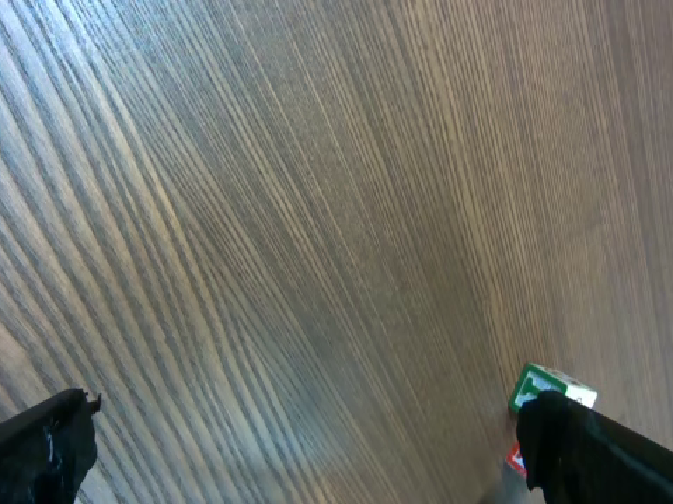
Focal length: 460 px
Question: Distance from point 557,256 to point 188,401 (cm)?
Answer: approx. 21.8 centimeters

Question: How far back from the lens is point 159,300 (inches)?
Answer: approx. 6.9 inches

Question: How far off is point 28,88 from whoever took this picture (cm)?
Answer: approx. 14.2 centimeters

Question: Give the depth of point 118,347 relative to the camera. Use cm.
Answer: approx. 17.3 centimeters

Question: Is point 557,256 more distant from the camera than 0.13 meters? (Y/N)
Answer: Y

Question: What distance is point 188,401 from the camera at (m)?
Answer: approx. 0.190 meters

